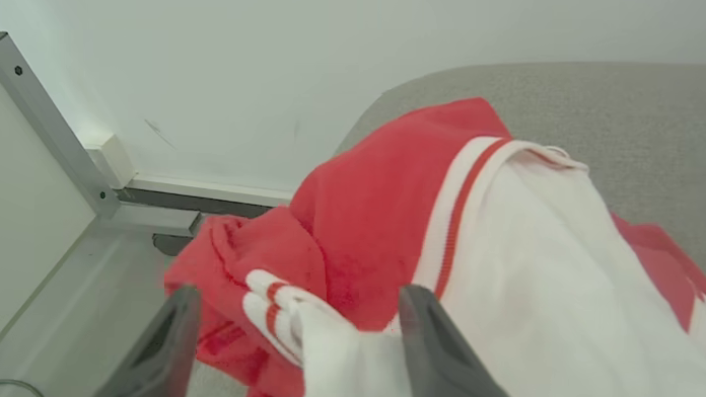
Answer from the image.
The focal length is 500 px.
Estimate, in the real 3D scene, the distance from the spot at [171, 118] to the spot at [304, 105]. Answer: approx. 8.7in
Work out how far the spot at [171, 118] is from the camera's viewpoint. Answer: approx. 28.8in
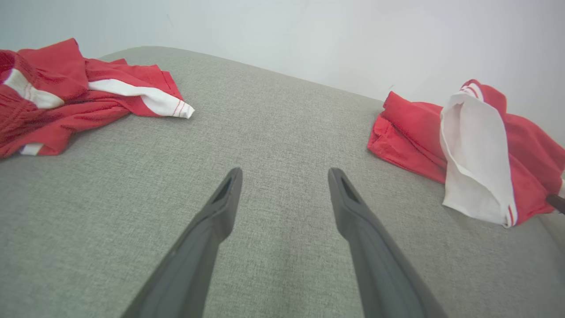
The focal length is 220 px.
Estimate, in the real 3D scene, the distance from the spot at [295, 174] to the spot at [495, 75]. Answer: approx. 27.5in
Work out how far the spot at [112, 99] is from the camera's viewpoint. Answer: approx. 8.4in
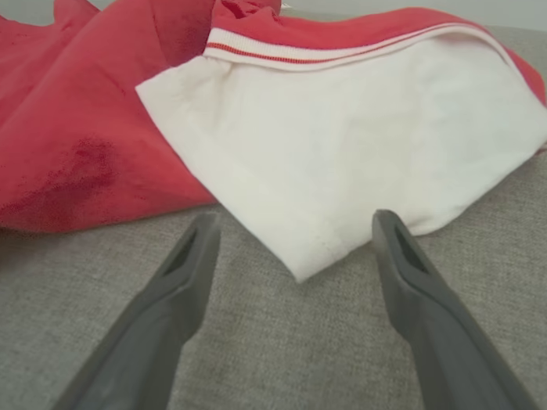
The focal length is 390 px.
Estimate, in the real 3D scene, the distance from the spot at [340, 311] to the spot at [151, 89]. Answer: approx. 4.7in
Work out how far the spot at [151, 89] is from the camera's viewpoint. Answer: approx. 6.6in
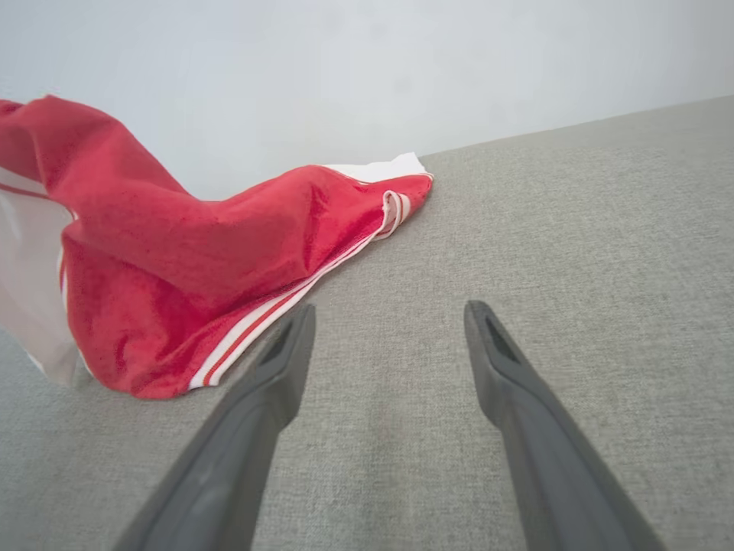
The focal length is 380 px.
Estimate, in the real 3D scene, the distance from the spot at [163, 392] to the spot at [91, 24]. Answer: approx. 23.6in
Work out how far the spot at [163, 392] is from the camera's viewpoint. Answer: approx. 8.3in
